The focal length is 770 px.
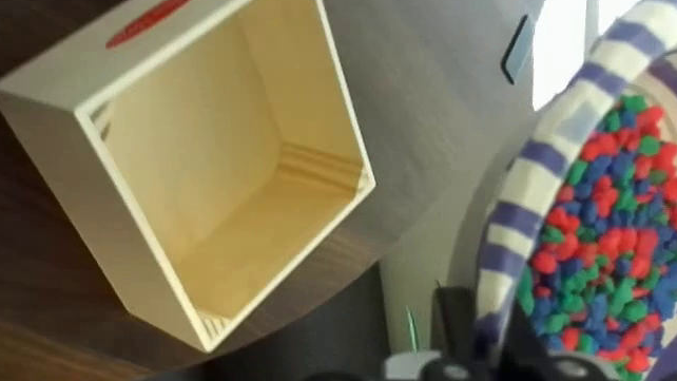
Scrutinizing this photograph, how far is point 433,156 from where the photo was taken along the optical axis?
0.552m

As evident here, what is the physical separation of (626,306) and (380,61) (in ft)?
1.008

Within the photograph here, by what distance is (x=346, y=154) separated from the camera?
0.398 meters

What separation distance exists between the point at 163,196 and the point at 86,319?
69 mm

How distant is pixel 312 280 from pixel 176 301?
6.43 inches

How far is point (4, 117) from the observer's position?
31.8 centimetres

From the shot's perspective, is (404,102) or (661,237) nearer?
(661,237)

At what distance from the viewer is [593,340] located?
0.680 ft

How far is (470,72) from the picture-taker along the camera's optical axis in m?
0.565

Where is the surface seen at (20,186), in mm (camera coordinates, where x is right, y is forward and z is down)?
(-135, 329, -2)

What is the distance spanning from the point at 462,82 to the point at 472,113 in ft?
0.093

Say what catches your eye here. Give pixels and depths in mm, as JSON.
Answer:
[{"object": "box", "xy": [64, 187], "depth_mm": 324}]

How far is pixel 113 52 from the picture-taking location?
0.304 metres

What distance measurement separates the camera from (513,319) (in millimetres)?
147

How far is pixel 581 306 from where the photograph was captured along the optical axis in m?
0.203

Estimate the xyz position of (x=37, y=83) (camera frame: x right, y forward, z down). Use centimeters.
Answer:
(-11.6, 30.1, -4.1)

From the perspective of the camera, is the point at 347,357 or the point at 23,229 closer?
the point at 23,229

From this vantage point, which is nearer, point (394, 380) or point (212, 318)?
point (394, 380)
